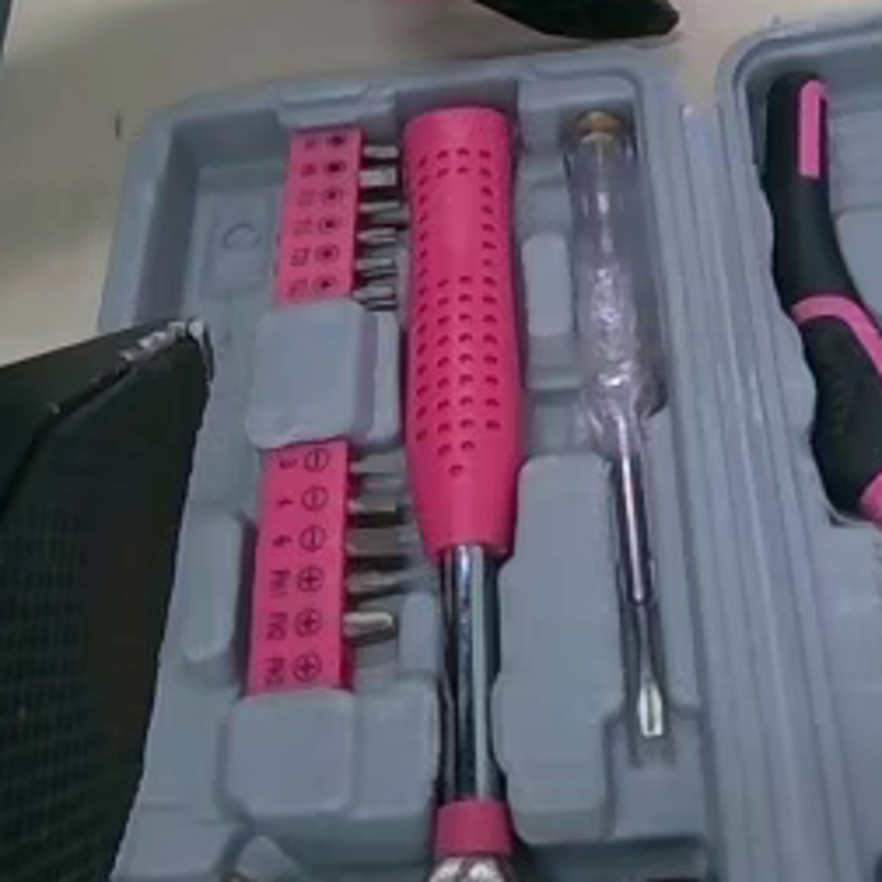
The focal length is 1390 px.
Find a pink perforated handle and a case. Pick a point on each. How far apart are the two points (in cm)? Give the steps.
Pink perforated handle: at (460, 334), depth: about 26.1 cm
Case: at (803, 789), depth: about 20.9 cm
Offset in the image plane: about 8.5 cm
Depth offset = 26.1 - 20.9 = 5.2 cm
Distance = sqrt(offset in the image plane^2 + depth offset^2) = sqrt(8.5^2 + 5.2^2) = 10.0 cm
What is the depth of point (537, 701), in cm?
22.4
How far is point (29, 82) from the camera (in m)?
0.340
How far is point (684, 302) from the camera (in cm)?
26.1
